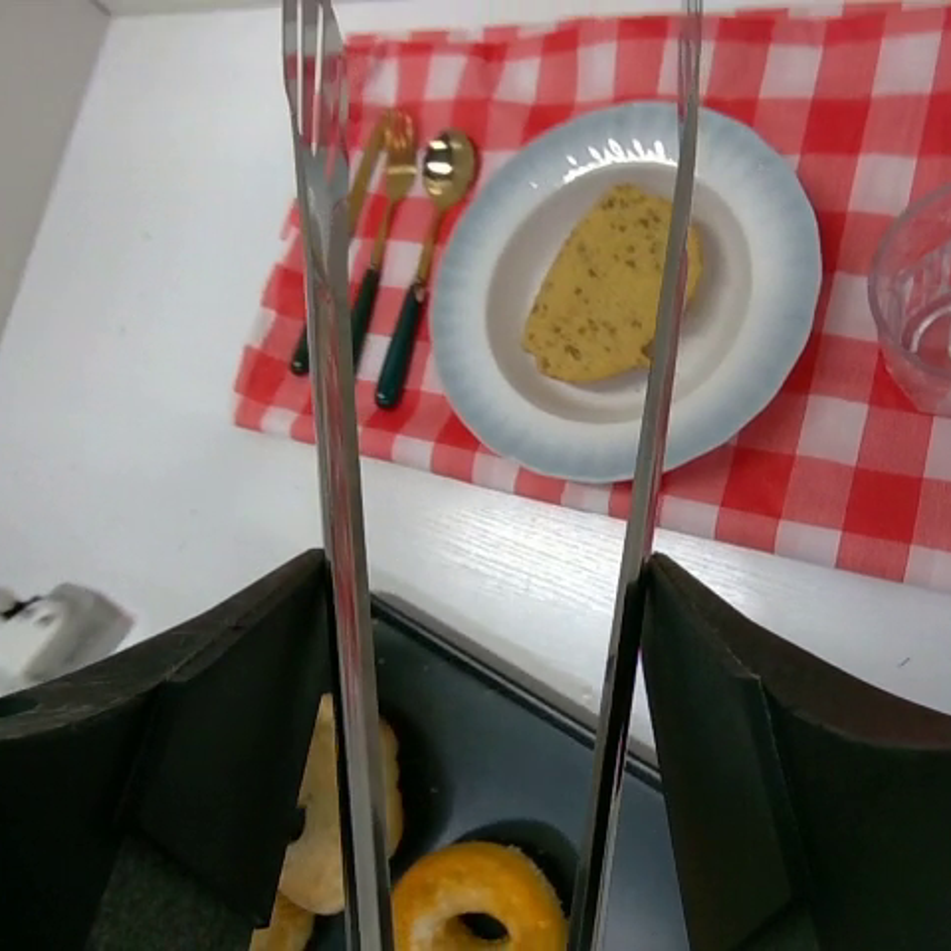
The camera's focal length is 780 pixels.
If the bagel at (310, 880) is handed over to where the orange doughnut at (490, 880) sits, which way does it travel in the image, left or right?
Options: left | right
Answer: right
Would a robot that believes the bagel at (310, 880) is further right than the orange doughnut at (490, 880) in this view be mistaken?
Options: no | yes
Answer: yes
